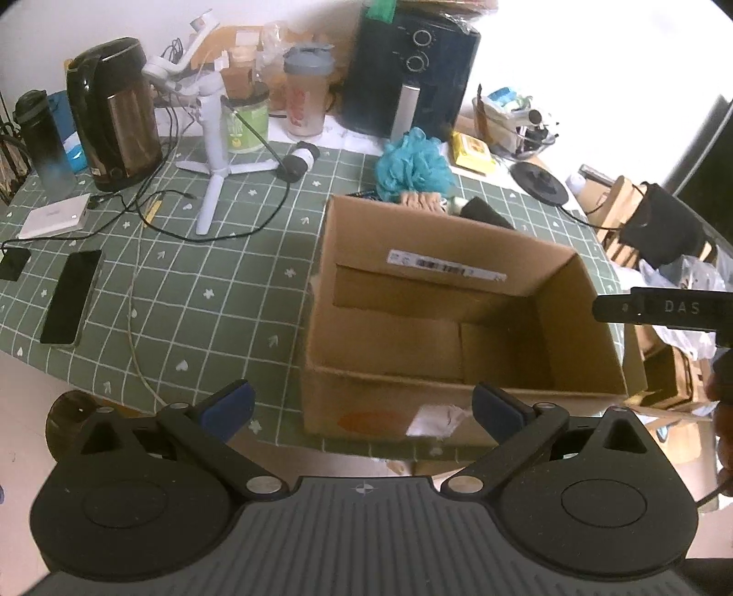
If I'm looking through this camera, how far away is point (378,42)? Report lengths in centimeters. Tell me briefly.
Answer: 47.9 cm, roughly.
Length of the straight line joining point (241,38) and point (598,161)? Report lengths in centimeters. Tell me briefly.
Answer: Straight line: 124.2 cm.
distance camera point (444,271)
Report lengths in centimeters. Tell me briefly.
Answer: The depth is 33.6 cm.
Find the depth of point (598,161). Report lengths in centimeters. Tell me briefly.
Answer: 91.3 cm from the camera.
How much extra distance from the camera does point (241,38) have compared with point (138,170)? Report lengths in centimeters. Tell me briefly.
Answer: 25.6 cm behind.
How far does point (500,581) lie from the point of view of this shot? Report lengths in centimeters. Tell me briefly.
Answer: Estimated at 3.5 cm.
